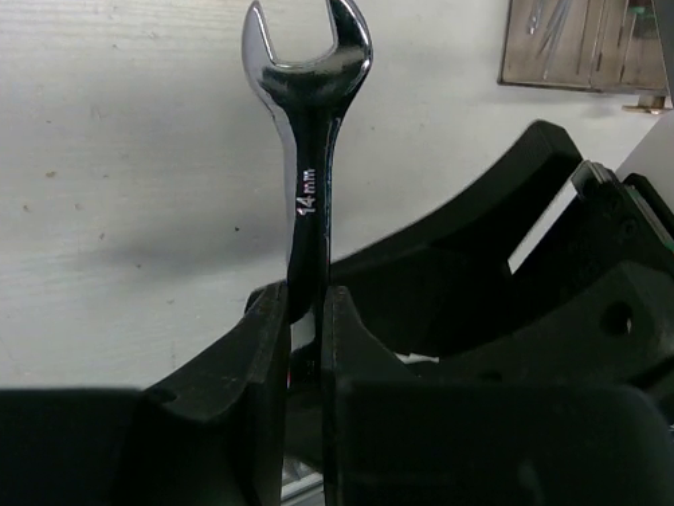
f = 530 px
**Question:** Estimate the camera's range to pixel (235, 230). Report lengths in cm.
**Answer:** 24.6

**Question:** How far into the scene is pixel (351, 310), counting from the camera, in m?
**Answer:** 0.120

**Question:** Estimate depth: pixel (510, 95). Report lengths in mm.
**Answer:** 325

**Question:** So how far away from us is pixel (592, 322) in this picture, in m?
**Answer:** 0.112

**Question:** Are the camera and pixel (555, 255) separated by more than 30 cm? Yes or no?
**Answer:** no

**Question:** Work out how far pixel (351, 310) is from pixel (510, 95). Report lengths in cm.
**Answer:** 25.5

